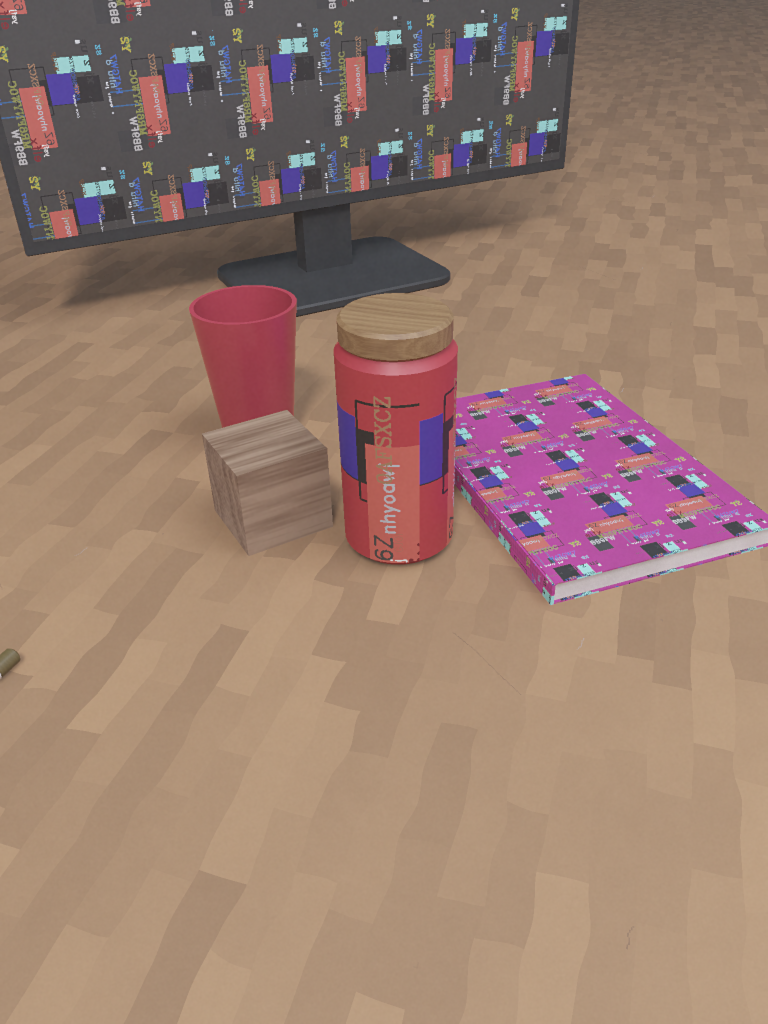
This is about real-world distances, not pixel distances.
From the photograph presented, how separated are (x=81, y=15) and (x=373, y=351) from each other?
0.486 metres

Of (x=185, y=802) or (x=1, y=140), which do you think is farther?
(x=1, y=140)

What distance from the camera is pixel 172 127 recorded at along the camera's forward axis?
0.761m

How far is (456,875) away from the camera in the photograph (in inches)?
13.21

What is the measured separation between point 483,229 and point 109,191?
47.7cm

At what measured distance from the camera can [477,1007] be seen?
29.4 centimetres

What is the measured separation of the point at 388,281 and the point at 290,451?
0.433m

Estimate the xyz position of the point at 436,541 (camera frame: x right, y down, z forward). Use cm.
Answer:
(3.1, 1.7, 49.3)

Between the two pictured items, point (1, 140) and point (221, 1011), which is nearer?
point (221, 1011)

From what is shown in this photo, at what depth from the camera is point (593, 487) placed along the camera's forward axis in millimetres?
537

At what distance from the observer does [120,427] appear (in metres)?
0.650

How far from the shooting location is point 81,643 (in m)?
0.452

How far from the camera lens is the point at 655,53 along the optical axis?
94.88 inches

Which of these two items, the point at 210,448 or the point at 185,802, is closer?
the point at 185,802

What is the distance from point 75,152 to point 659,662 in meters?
0.646

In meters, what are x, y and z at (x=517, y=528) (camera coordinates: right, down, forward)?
(0.080, 0.010, 0.502)

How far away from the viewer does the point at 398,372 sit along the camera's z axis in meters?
0.424
